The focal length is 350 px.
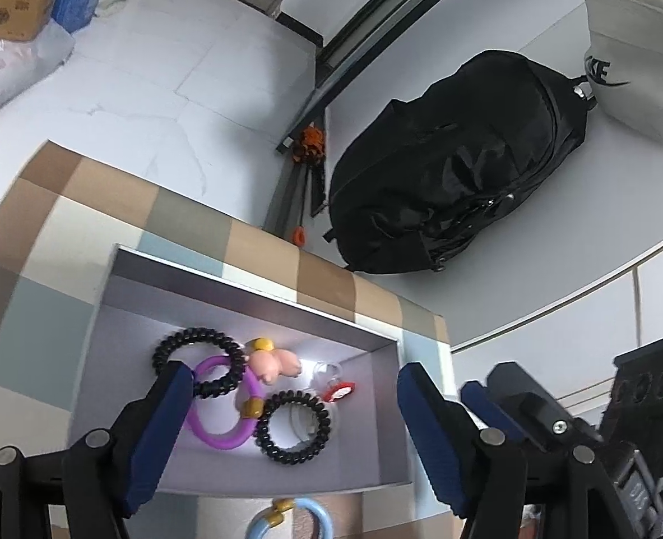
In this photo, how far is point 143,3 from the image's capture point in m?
1.014

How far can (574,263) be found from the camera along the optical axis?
37.6 centimetres

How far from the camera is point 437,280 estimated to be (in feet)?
1.849

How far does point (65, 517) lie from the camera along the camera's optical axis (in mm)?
94

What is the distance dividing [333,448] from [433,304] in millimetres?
384

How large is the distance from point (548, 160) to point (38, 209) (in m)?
0.514

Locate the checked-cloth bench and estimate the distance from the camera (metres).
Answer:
(13, 314), 0.120 metres

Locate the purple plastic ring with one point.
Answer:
[217,441]

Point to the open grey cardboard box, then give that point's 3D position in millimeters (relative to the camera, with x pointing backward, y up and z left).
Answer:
(235,291), at (-161, -10, 46)

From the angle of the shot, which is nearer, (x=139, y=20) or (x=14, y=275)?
(x=14, y=275)

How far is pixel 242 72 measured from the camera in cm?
119.7

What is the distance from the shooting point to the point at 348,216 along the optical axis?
0.551 m

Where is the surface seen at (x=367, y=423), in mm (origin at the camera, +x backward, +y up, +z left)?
(-213, -101, -26)

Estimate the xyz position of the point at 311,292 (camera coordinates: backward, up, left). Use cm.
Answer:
(-28.0, -1.9, 1.6)

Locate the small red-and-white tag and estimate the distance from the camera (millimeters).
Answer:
(339, 392), 225 millimeters

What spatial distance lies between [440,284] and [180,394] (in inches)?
20.37

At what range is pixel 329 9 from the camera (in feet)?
5.779

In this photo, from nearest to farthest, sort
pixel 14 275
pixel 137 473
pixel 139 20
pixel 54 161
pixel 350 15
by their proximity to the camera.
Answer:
pixel 137 473, pixel 14 275, pixel 54 161, pixel 139 20, pixel 350 15

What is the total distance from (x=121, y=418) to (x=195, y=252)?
165 mm

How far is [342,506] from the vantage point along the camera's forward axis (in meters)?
0.200

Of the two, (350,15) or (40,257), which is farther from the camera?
(350,15)

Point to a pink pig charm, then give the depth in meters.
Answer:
(273, 362), 0.197 meters
